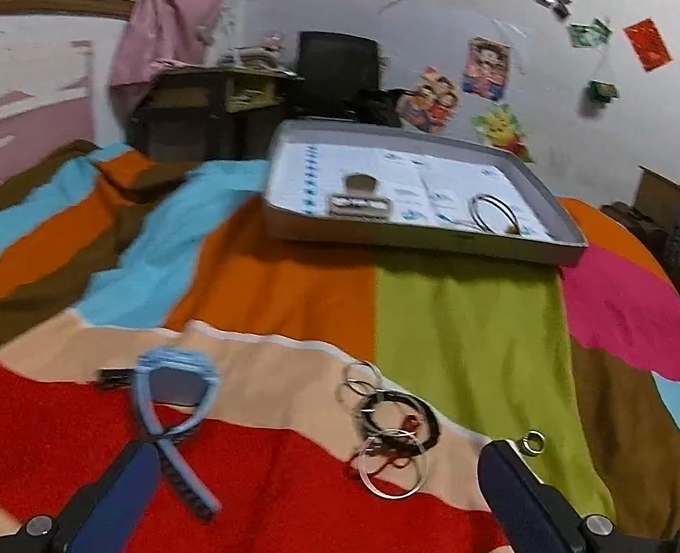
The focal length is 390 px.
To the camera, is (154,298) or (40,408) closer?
(40,408)

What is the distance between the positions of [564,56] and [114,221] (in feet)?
7.936

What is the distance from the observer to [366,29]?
1870 mm

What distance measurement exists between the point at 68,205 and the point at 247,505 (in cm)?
77.7

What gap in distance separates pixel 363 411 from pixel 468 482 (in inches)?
3.37

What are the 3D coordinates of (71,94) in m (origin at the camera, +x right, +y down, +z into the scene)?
(-0.724, -0.544, 0.804)

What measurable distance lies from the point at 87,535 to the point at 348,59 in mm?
2138

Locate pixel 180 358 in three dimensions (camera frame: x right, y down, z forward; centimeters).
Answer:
(-9.8, 4.9, 22.1)

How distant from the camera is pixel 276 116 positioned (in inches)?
70.50

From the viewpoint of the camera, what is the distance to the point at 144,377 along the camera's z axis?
20.3 cm

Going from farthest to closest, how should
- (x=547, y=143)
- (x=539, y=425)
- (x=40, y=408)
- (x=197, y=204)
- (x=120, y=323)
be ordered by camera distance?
(x=547, y=143)
(x=197, y=204)
(x=120, y=323)
(x=539, y=425)
(x=40, y=408)

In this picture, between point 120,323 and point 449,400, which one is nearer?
point 449,400

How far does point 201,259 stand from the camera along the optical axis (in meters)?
0.377

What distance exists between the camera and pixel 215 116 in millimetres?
1077

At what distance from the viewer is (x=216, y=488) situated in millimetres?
179

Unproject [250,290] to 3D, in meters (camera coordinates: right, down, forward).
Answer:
(-0.076, 0.012, 0.326)

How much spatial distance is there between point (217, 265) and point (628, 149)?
8.751 feet

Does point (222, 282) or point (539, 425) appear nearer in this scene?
point (539, 425)

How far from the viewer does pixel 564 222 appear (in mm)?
414

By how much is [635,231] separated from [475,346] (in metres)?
1.348

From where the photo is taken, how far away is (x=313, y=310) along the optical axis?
0.314 meters

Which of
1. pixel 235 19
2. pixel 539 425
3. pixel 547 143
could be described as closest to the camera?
pixel 539 425

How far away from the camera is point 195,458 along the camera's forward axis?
0.193m
